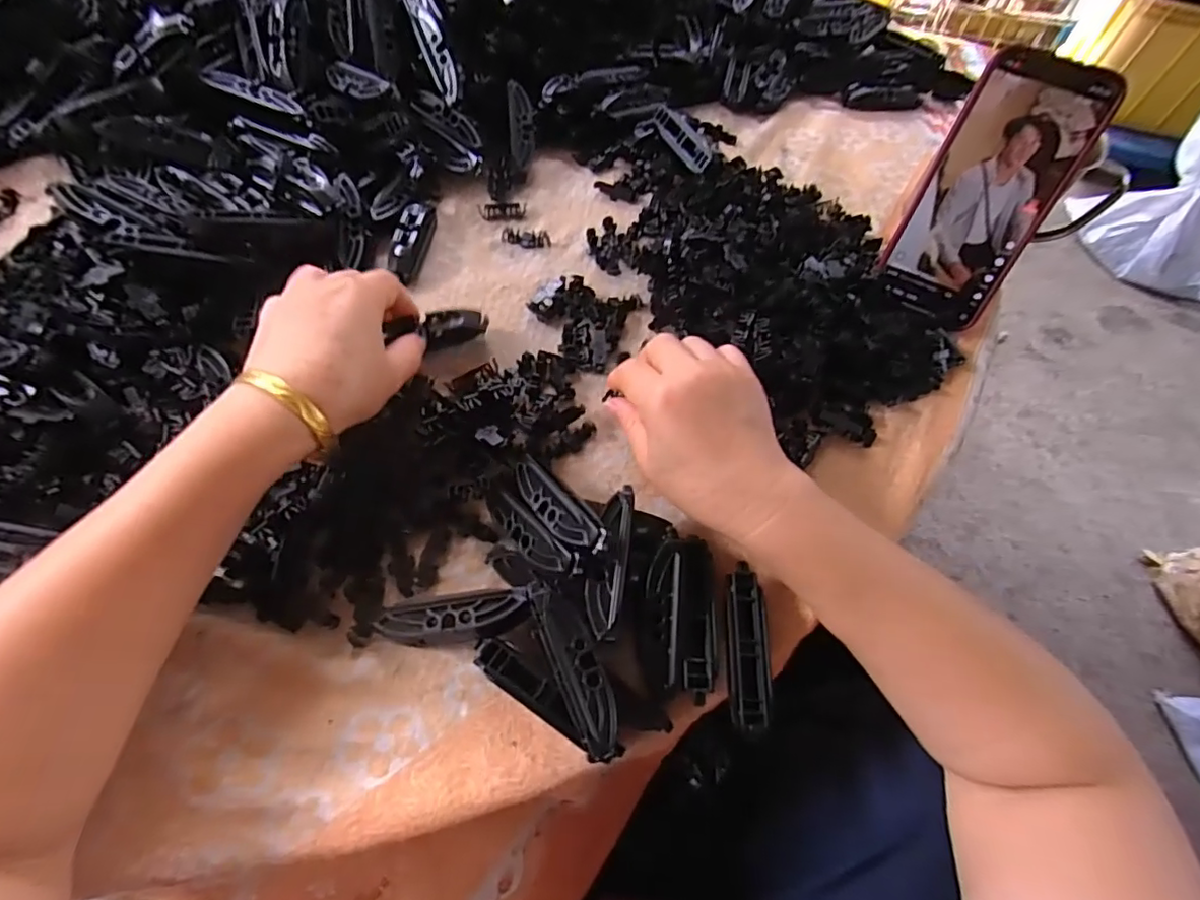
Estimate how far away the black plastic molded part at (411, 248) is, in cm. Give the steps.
Edges: (430, 204), (400, 280)
Actual span parallel to the image plane: about 5.8 cm
Span in the image = sqrt((430 - 400)^2 + (280 - 204)^2) = 82 px
Focal length: about 570 px
Depth = focal length * actual span / span in the image = 570 * 5.8 / 82 = 40.3 cm
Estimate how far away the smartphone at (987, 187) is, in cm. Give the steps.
Edges: (1090, 65), (938, 323)
Actual span parallel to the image plane: about 19.2 cm
Span in the image = sqrt((1090 - 938)^2 + (323 - 65)^2) = 299 px
Depth = focal length * actual span / span in the image = 570 * 19.2 / 299 = 36.6 cm
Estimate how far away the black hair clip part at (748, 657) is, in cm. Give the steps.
Edges: (743, 561), (753, 733)
Actual span parallel to the image plane: about 8.6 cm
Span in the image = sqrt((753 - 743)^2 + (733 - 561)^2) = 172 px
Depth = focal length * actual span / span in the image = 570 * 8.6 / 172 = 28.5 cm
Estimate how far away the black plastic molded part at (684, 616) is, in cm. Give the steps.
Edges: (676, 536), (684, 691)
Actual span parallel to the image plane: about 7.7 cm
Span in the image = sqrt((684 - 676)^2 + (691 - 536)^2) = 155 px
Depth = focal length * actual span / span in the image = 570 * 7.7 / 155 = 28.3 cm
